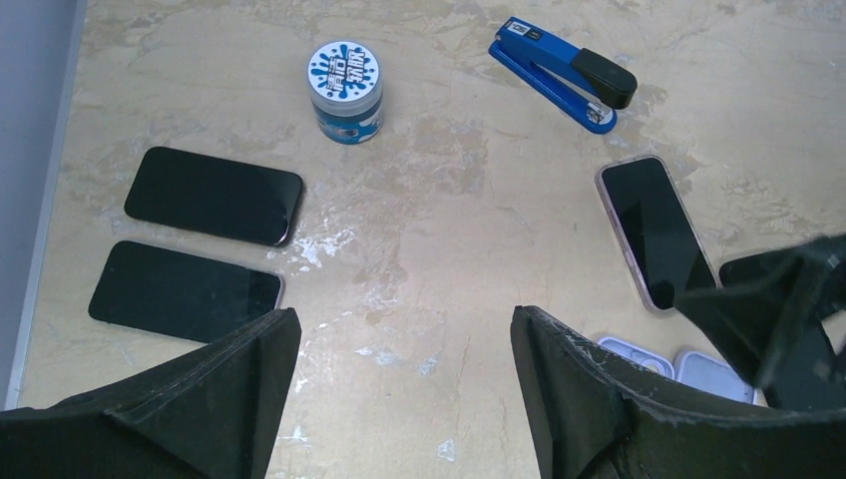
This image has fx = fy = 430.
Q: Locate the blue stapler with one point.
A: (564, 75)
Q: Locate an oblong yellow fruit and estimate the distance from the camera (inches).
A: This photo doesn't show any oblong yellow fruit.
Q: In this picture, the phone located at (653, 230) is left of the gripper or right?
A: right
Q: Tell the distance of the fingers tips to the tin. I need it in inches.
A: ~10 inches
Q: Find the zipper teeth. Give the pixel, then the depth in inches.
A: I don't see the zipper teeth anywhere in the frame.
